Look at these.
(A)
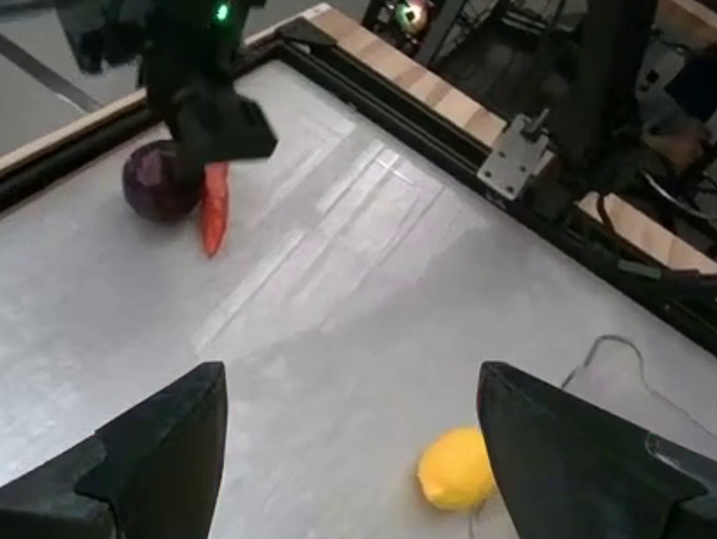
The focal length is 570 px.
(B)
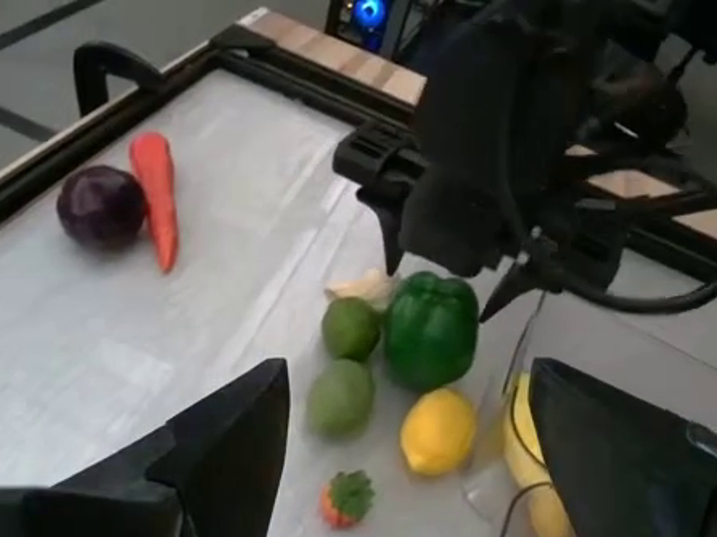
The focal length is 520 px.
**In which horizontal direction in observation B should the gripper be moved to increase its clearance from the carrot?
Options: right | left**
right

